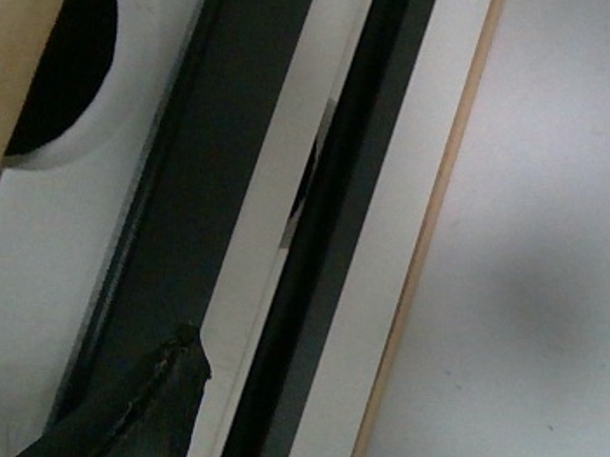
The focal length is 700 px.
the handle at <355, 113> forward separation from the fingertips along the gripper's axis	0.037 meters
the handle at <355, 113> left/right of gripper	left
